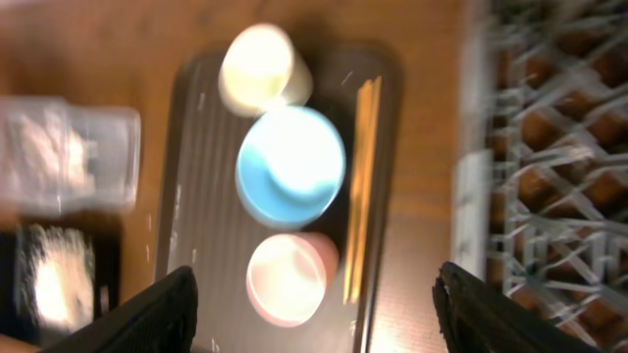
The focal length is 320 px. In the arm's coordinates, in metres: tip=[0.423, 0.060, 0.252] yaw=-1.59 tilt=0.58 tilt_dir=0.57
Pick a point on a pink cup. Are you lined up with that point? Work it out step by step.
Pink cup: pixel (292, 264)
Where the gripper would land: (396, 219)
Offset right in the picture ≈ -0.096 m
Offset up in the picture ≈ -0.043 m
Picture right, in the arm's axes = (cos(yaw), sin(yaw)) = (cos(-1.59), sin(-1.59)) = (-0.019, -1.000)
Picture up, in the arm's axes = (-sin(yaw), cos(yaw)) = (1.000, -0.019)
Move = offset right · picture right + offset up · picture up = -0.096 · (-0.019, -1.000) + (-0.043) · (1.000, -0.019) = (-0.041, 0.097) m
Target = tip + move = (0.423, 0.060) + (-0.041, 0.097) = (0.382, 0.157) m
Length of the move = √((-0.041)² + 0.097²) = 0.105 m
Lined up (within 0.02 m)? 0.105 ≥ 0.02, so no
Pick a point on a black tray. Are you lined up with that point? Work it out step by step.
Black tray: pixel (212, 235)
Where the gripper would land: (396, 219)
Offset right in the picture ≈ -0.238 m
Offset up in the picture ≈ -0.030 m
Picture right, in the arm's axes = (cos(yaw), sin(yaw)) = (cos(-1.59), sin(-1.59)) = (-0.019, -1.000)
Picture up, in the arm's axes = (-sin(yaw), cos(yaw)) = (1.000, -0.019)
Move = offset right · picture right + offset up · picture up = -0.238 · (-0.019, -1.000) + (-0.030) · (1.000, -0.019) = (-0.025, 0.239) m
Target = tip + move = (0.423, 0.060) + (-0.025, 0.239) = (0.398, 0.299) m
Length of the move = √((-0.025)² + 0.239²) = 0.240 m
Lined up (within 0.02 m)? 0.240 ≥ 0.02, so no
